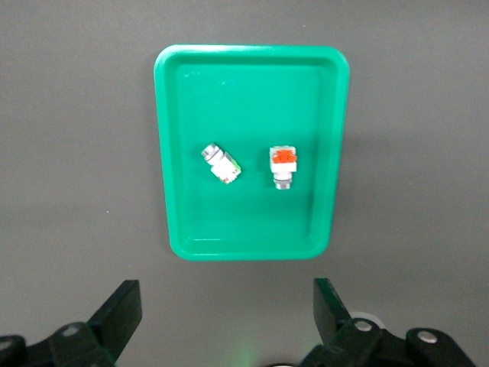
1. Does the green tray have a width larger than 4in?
yes
